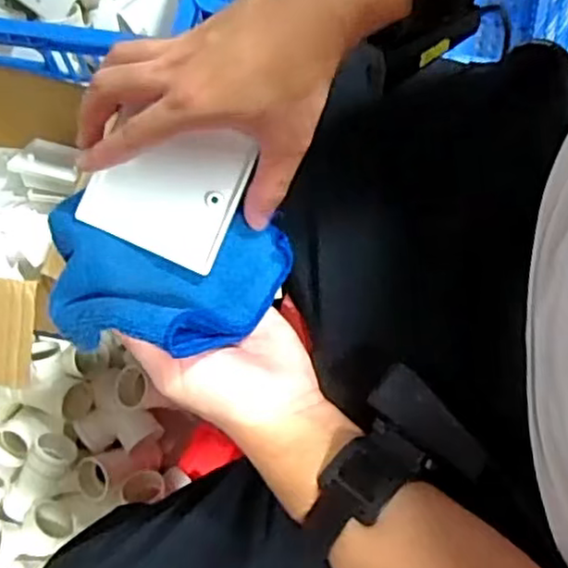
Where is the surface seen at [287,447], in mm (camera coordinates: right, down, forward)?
(2, 88, 369)

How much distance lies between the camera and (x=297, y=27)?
342 millimetres

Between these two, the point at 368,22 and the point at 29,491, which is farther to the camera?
the point at 29,491

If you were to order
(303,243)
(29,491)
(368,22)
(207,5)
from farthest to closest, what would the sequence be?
(29,491) > (207,5) > (303,243) > (368,22)

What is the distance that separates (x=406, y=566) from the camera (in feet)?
1.06

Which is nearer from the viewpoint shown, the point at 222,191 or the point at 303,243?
the point at 222,191

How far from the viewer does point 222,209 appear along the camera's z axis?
1.305 ft

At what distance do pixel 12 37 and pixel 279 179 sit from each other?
0.47 m

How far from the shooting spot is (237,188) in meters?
0.40

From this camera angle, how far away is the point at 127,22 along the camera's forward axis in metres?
0.88

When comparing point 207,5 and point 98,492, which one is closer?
point 207,5

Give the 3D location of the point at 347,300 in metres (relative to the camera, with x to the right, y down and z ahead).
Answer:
(0.043, 0.011, 0.470)

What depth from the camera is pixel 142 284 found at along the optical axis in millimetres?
397

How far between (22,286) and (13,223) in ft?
0.64

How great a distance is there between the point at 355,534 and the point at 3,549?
0.63 m

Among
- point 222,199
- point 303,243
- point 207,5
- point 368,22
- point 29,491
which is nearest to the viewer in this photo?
point 368,22

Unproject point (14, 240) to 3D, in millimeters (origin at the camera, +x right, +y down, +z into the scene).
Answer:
(-327, -53, 832)

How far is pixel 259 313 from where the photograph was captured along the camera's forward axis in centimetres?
40.3

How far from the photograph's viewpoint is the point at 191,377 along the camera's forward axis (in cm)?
36.7

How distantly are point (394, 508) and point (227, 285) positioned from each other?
15.6 cm

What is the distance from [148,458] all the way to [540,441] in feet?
2.12

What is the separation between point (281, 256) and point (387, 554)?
0.17m

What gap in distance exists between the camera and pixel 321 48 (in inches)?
13.64
